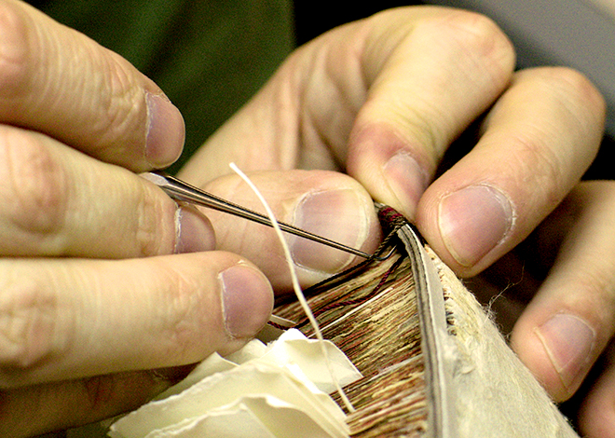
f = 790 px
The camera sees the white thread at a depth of 13.0 centimetres.
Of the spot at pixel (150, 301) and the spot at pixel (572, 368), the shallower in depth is the spot at pixel (150, 301).
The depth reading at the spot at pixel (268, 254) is 17.5 centimetres.
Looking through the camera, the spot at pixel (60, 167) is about 13.3 centimetres away.
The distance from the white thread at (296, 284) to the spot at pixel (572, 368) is 8.1 centimetres.
